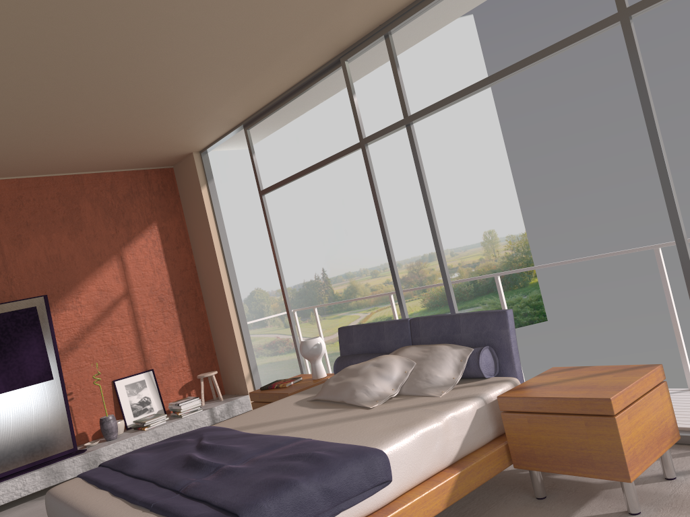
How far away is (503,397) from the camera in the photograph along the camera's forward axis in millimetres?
3117

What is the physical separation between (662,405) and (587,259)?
1.66 metres

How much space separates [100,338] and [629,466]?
5.51 m

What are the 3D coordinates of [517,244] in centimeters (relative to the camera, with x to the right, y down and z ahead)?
(690, -55, 2386)

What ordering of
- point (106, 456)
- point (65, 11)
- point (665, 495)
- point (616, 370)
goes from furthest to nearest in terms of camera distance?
point (106, 456), point (65, 11), point (616, 370), point (665, 495)

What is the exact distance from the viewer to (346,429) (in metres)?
3.19

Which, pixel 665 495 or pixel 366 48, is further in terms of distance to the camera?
pixel 366 48

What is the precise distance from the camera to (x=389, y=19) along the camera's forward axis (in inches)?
176

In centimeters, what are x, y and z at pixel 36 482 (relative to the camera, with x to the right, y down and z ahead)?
(-280, 203, 542)

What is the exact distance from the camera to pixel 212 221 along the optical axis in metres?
6.96

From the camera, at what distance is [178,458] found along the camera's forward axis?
10.7 ft

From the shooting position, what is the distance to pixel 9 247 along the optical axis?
6124 mm

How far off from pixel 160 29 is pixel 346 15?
129cm

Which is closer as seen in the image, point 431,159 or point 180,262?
point 180,262

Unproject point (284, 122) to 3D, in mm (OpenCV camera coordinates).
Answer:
(-674, -1507, 6602)

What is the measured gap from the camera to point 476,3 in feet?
15.0

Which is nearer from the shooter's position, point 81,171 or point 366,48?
point 366,48

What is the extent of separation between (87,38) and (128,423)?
426cm

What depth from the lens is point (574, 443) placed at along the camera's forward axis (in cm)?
284

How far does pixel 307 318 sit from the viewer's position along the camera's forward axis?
23802 millimetres

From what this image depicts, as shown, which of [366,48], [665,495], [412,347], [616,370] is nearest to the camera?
[665,495]

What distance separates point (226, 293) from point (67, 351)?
1.77m

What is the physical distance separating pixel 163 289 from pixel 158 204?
104cm
